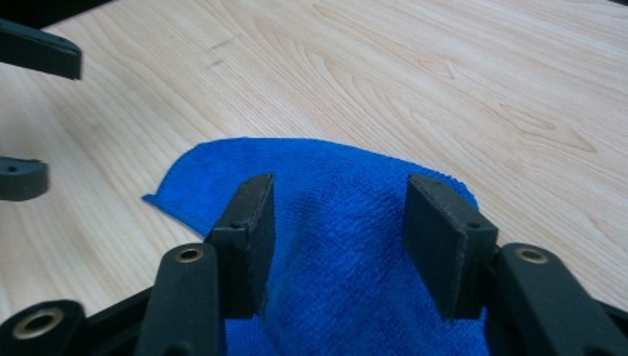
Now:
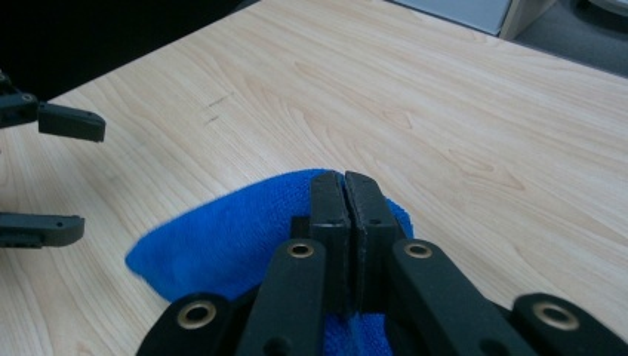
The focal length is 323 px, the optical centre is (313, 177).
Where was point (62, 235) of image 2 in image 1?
[19, 184]
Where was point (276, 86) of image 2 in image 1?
[290, 29]
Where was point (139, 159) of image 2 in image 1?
[128, 105]
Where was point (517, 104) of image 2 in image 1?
[578, 56]
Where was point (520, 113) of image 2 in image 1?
[583, 65]
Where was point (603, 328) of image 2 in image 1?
on the gripper
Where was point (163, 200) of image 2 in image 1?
[156, 153]
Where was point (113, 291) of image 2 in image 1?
[93, 258]
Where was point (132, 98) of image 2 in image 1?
[121, 38]
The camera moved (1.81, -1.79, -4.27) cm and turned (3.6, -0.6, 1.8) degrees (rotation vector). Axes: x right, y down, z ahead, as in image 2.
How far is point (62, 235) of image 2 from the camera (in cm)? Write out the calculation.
Same point in image 1: (19, 184)
Lens distortion: small
With the camera's turn undone = (19, 184) rotated by (-3.6, 0.6, -1.8) degrees = (25, 213)
Shift in x = 25 - 62 = -37 px
Pixels from centre = 25 - 313 = -288 px
Depth = (focal length · move right - pixels from centre · move ahead) / shift = (323 · 1.81 - (-288) · (-4.27)) / (-37) = (584.63 - 1229.76) / (-37) = -645.13 / (-37) = 17.4 cm
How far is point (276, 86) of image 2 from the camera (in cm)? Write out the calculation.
Same point in image 1: (290, 29)
Lens distortion: small
With the camera's turn undone = (290, 29) rotated by (-3.6, 0.6, -1.8) degrees = (290, 54)
Shift in y = 54 - 86 = -32 px
Pixels from centre = 54 - 177 = -123 px
Depth = (focal length · move down - pixels from centre · move ahead) / shift = (323 · (-1.79) - (-123) · (-4.27)) / (-32) = (-578.17 - 525.21) / (-32) = -1103.38 / (-32) = 34.5 cm
